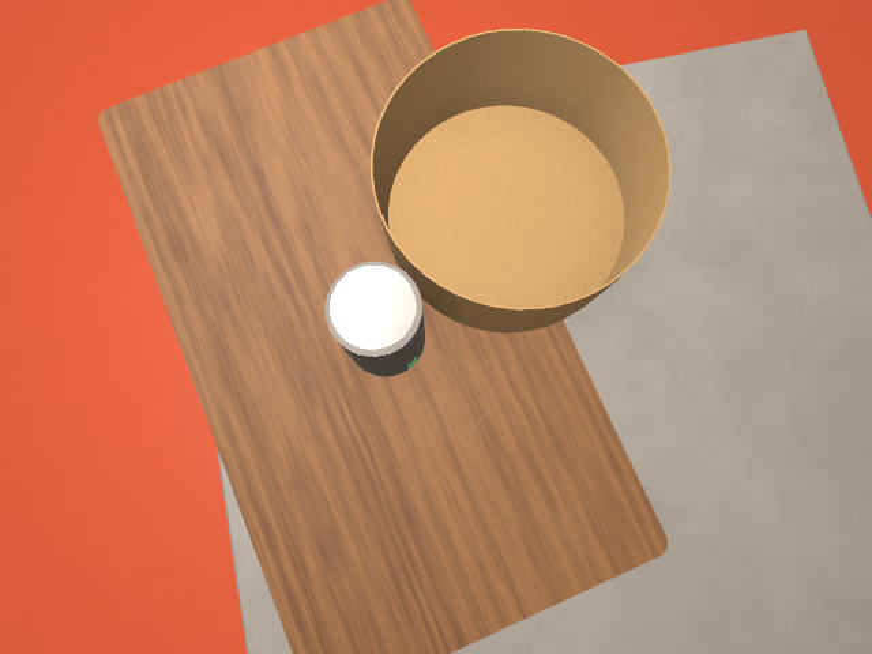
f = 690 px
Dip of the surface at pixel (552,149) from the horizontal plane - 0°
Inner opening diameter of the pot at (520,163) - 21.2 cm
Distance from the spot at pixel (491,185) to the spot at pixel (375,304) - 19.6 cm
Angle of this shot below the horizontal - 79°
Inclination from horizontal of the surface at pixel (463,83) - 87°
